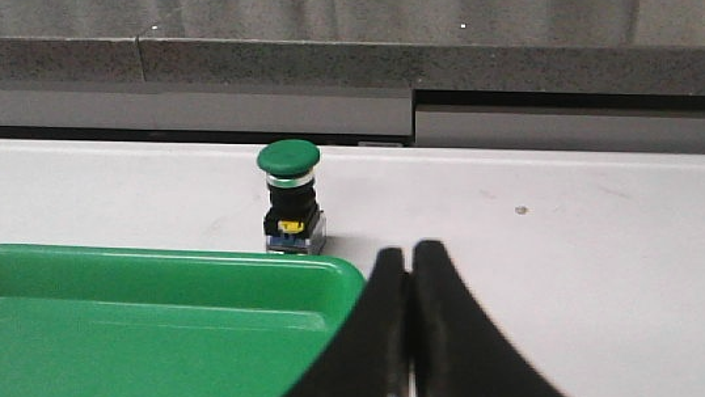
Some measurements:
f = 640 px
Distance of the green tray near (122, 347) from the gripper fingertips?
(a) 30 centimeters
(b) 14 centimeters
a

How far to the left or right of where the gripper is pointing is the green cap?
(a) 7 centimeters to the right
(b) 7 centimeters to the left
b

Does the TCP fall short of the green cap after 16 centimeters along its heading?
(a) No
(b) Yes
b

